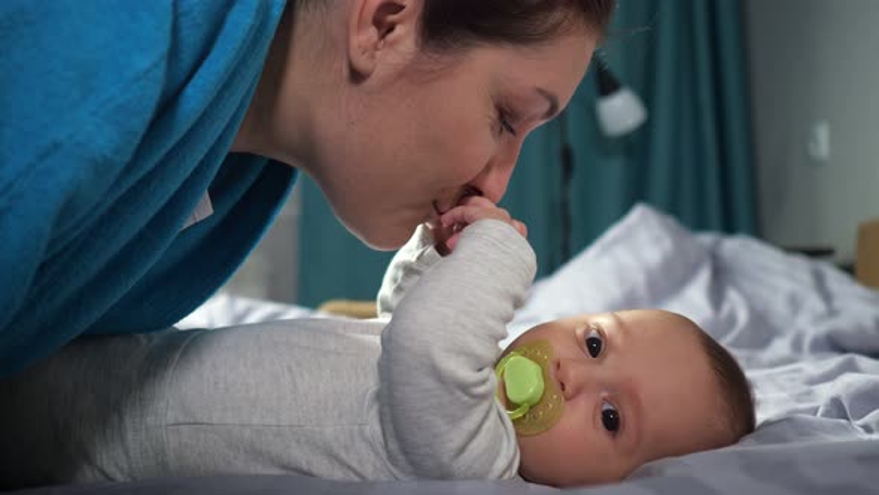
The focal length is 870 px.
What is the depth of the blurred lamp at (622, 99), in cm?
332.0
